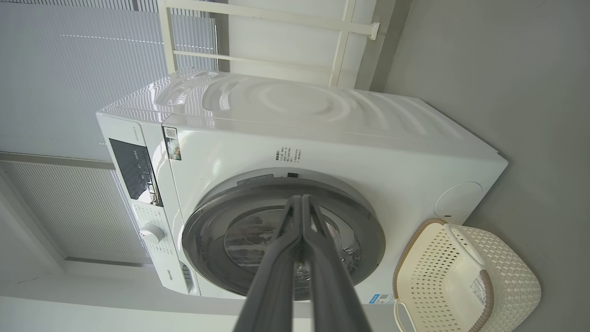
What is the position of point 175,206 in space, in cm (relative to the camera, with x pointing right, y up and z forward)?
(-25.8, -9.8, 49.5)

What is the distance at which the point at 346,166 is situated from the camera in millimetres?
434

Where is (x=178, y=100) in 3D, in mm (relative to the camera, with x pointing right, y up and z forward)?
(-241, 129, 475)

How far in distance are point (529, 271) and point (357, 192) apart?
0.302 meters

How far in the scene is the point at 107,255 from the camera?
1.803 meters

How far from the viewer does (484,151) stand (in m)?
0.441

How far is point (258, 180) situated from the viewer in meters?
0.417

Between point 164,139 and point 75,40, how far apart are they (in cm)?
111.9

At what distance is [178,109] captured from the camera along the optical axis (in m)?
0.443

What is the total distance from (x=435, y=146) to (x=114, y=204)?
1.878 m

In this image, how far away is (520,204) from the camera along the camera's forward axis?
411 millimetres

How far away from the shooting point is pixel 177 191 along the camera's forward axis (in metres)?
0.474

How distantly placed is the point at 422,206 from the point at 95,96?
153.2 cm

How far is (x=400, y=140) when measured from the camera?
0.427 metres

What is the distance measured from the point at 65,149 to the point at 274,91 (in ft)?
4.865

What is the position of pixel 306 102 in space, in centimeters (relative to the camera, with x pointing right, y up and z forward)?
(3.3, 14.3, 54.5)

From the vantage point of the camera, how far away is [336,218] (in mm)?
445

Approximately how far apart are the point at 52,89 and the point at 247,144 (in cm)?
140.0
